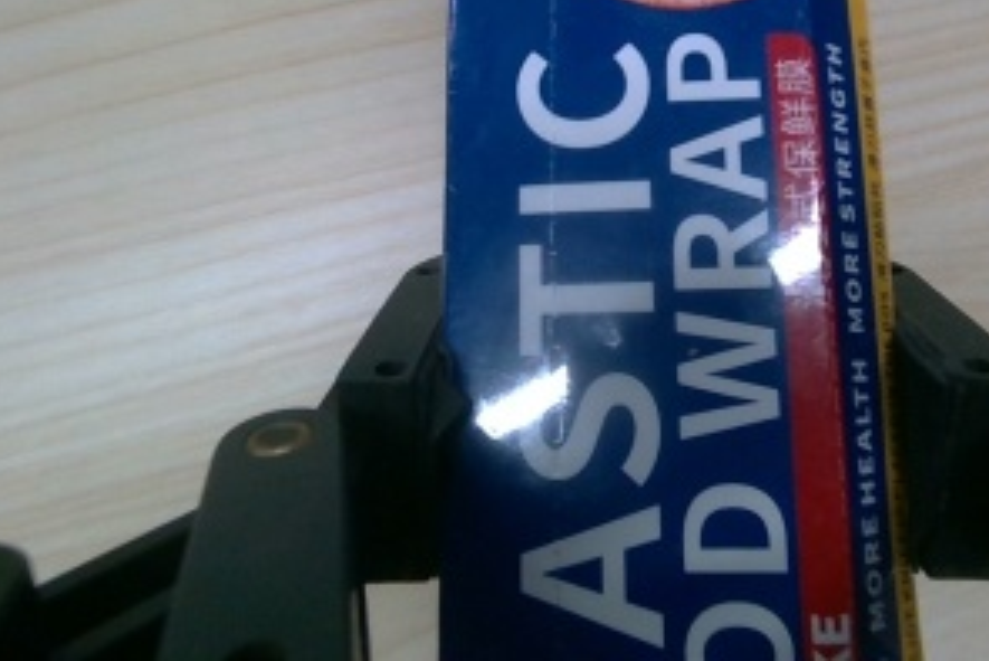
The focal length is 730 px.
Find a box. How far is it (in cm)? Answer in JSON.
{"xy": [675, 518], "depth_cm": 7.6}
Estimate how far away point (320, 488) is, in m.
0.061
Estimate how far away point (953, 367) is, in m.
0.072
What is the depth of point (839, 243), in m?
0.081
